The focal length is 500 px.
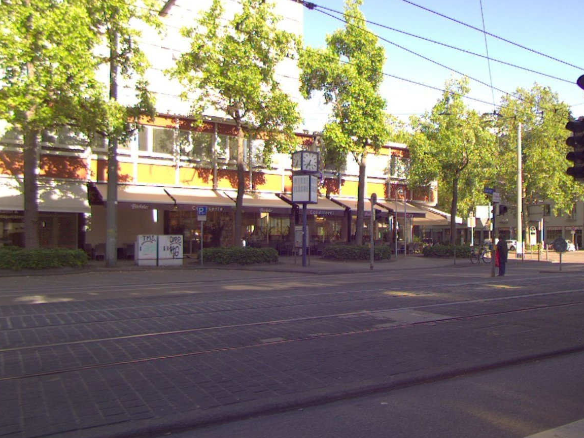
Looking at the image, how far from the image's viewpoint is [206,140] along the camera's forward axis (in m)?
34.4

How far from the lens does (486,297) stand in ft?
34.6

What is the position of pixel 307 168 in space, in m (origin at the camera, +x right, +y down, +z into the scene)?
(0.80, -2.35, 24.51)

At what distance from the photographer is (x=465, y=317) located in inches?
315

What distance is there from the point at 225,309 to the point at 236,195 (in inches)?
700

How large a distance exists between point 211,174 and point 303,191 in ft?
26.0

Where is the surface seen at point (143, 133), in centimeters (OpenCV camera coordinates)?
(-801, -446, 2827)

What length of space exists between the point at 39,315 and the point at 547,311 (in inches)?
340

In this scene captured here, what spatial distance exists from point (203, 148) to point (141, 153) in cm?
423

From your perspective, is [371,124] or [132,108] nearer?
[132,108]

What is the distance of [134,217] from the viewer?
2964 centimetres

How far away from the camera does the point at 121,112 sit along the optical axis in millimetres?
20865

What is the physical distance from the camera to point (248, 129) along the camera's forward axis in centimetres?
3109

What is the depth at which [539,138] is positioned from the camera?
6461 centimetres

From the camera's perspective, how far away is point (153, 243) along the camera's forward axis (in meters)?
24.0

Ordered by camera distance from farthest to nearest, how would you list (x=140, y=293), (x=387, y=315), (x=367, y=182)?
(x=367, y=182)
(x=140, y=293)
(x=387, y=315)

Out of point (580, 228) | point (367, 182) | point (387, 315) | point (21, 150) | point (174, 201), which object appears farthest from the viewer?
point (580, 228)

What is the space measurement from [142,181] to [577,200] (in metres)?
68.3

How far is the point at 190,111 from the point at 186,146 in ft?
21.5

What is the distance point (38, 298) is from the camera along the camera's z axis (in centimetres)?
1103

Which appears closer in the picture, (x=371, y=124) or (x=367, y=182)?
(x=371, y=124)

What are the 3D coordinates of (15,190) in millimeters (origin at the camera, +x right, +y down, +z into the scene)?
(-12825, -1293, 24702)

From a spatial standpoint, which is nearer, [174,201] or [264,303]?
[264,303]
